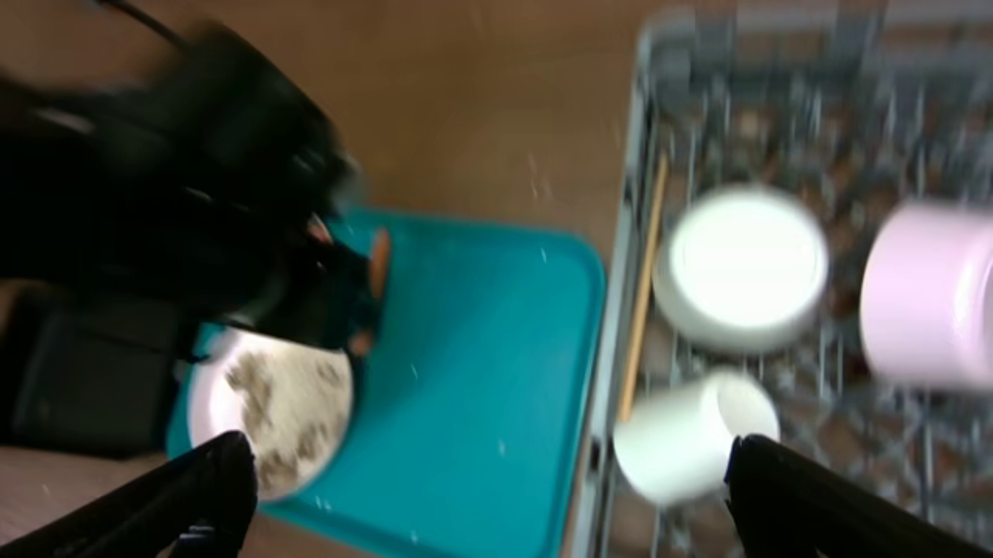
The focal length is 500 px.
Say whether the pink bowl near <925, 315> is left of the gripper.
No

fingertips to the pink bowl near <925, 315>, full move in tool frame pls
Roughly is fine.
The hand-frame displacement from the fingertips to the pink bowl near <925, 315> is 24 cm to the right, 6 cm down and 17 cm forward.

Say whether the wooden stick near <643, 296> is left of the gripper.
No

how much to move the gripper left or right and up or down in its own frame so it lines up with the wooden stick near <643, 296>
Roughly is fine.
To center the wooden stick near <643, 296> on the tool axis, the gripper moves 11 cm to the right and 10 cm down.

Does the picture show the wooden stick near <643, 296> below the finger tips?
No.

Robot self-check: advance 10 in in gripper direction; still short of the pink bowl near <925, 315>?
No

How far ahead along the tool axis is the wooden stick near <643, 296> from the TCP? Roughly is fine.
Along the gripper's pointing direction, the wooden stick near <643, 296> lies ahead of the fingertips by 27 cm.

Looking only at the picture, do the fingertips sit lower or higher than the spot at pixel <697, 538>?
In the picture, the fingertips appear higher than the spot at pixel <697, 538>.

